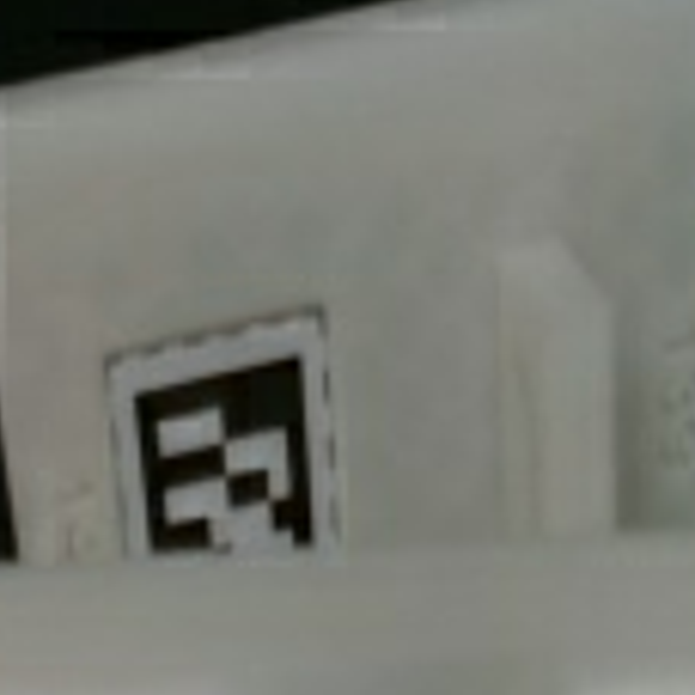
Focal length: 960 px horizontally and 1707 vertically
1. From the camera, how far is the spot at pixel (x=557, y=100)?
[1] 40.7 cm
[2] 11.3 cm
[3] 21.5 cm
[2] 11.3 cm
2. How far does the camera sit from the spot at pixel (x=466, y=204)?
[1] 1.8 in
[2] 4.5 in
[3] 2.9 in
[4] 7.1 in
[2] 4.5 in
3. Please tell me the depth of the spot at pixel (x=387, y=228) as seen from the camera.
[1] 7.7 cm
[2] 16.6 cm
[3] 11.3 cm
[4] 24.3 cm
[3] 11.3 cm
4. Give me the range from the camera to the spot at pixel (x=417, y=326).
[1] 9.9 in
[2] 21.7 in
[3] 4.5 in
[3] 4.5 in
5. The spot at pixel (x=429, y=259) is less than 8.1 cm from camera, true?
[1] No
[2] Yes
[1] No
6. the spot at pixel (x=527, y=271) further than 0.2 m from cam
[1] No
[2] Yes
[1] No
